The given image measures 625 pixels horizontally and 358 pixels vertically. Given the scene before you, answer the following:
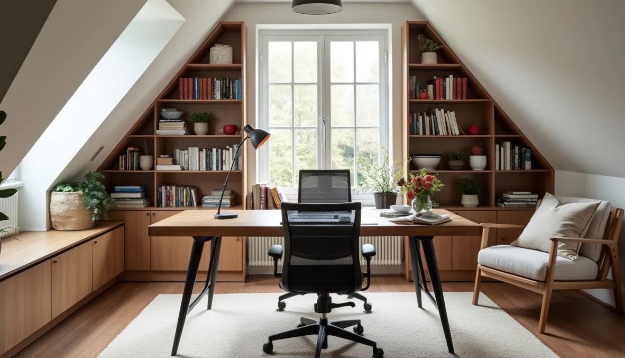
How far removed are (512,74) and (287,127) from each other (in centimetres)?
227

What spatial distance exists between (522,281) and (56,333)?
336 cm

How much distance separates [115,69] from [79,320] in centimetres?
196

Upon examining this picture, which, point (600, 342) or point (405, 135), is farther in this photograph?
point (405, 135)

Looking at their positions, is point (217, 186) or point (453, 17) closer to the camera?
point (453, 17)

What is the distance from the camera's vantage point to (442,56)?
5.17m

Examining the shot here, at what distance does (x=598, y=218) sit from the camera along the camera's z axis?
3.82 metres

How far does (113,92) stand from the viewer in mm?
4047

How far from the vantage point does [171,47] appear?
166 inches

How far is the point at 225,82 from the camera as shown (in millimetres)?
4947

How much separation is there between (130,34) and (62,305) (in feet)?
7.03

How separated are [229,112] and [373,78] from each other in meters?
1.54

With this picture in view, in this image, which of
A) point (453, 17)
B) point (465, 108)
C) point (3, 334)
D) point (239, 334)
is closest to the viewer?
point (3, 334)

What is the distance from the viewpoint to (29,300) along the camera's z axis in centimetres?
324

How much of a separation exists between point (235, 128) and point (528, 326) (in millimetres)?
3139

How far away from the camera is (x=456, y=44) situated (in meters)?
4.75

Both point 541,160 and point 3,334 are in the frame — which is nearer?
point 3,334

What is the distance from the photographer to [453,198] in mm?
5194

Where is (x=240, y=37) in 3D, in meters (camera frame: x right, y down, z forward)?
(-0.74, -1.45, 5.16)

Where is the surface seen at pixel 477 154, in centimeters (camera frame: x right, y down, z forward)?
(164, -25, 497)

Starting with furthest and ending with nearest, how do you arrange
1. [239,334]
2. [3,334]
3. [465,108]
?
[465,108] → [239,334] → [3,334]

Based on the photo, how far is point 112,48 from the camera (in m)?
4.06

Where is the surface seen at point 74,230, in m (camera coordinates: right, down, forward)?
(-2.06, 0.44, 4.38)
